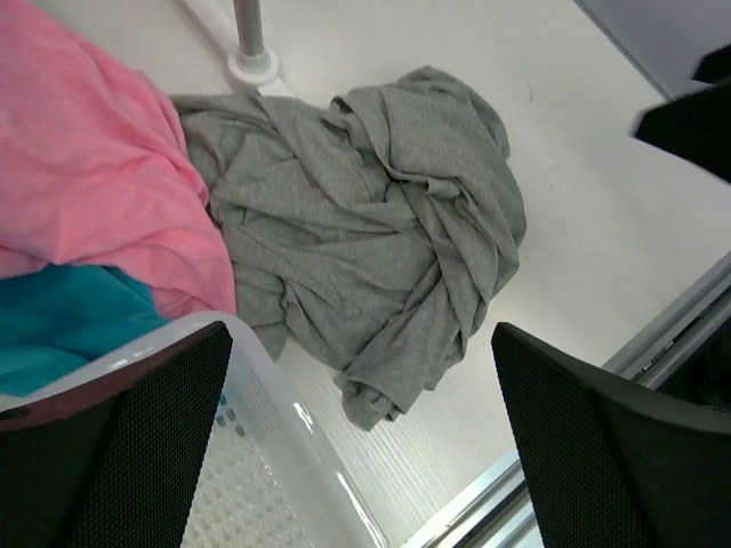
### Estimate the distance from the camera to the point at (565, 505). Use centimeters. Leave out the unit.
9.8

### Guess how far the point at (155, 203) is from the lens. Use centimeters. Leave out the unit.
37.3

### What's the camera-distance offset of the point at (536, 56) beyond the point at (286, 522), in centimeters? Leave out the unit.
21.3

### distance from the point at (286, 522) to the point at (455, 96), in centimeters? Leave out the unit.
45.2

### i need the depth for the point at (63, 152)
Use centimeters. Leave out the unit.
35.7

### Depth reading at the point at (455, 96), in centimeters? Leave out the unit.
48.8

### Distance from the point at (155, 203) to the point at (63, 152), in centimeters? Leave out the unit.
8.1

